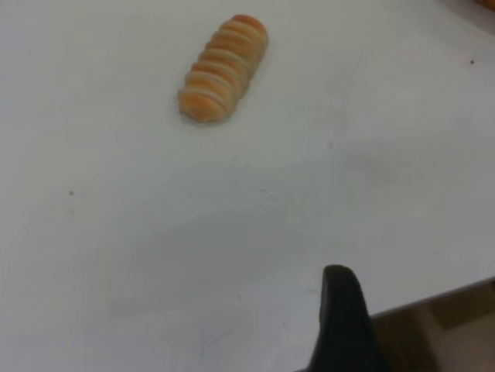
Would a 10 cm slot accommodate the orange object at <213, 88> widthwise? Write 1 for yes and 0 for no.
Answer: 1
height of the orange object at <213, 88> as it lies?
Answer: 3.9 cm
